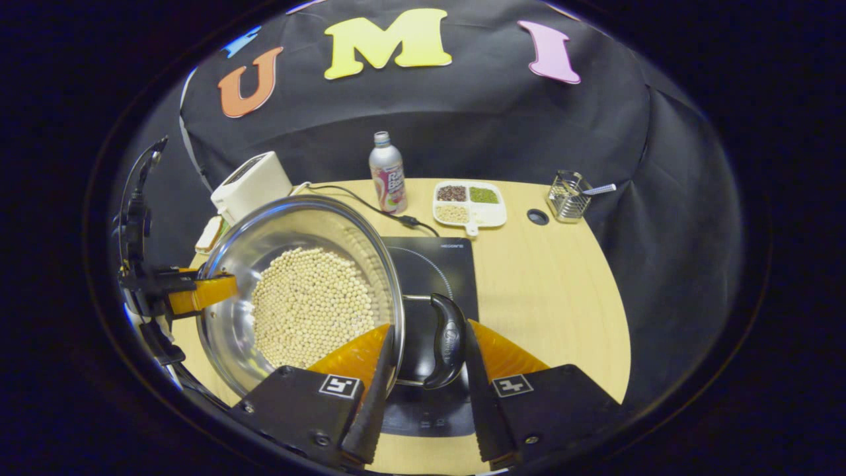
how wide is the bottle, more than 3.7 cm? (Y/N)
Y.
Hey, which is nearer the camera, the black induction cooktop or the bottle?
That's the black induction cooktop.
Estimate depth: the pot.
That's 20.8 cm.
